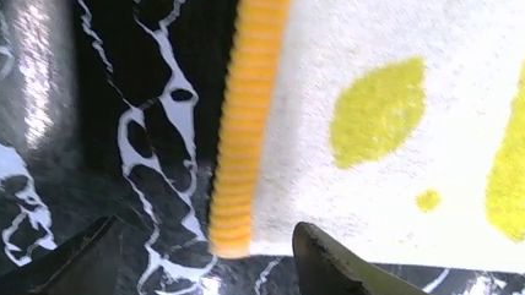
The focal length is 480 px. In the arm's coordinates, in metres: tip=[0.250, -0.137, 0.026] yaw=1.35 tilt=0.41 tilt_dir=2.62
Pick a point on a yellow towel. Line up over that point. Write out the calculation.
Yellow towel: pixel (413, 102)
Going straight down, the gripper lands at: (200, 202)
Gap right in the image ≈ 0.068 m
Gap up in the image ≈ 0.036 m
Image right, in the arm's axes = (cos(yaw), sin(yaw)) = (cos(1.35), sin(1.35)) = (0.219, 0.976)
Image up, in the arm's axes = (-sin(yaw), cos(yaw)) = (-0.976, 0.219)
Move = gap right · image right + gap up · image up = 0.068 · (0.219, 0.976) + 0.036 · (-0.976, 0.219) = (-0.020, 0.074) m
New position = tip + move = (0.250, -0.137) + (-0.020, 0.074) = (0.230, -0.063) m
Distance to move = √((-0.020)² + 0.074²) = 0.077 m
Lined up to begin with (within 0.02 m)? 0.077 ≥ 0.02, so no
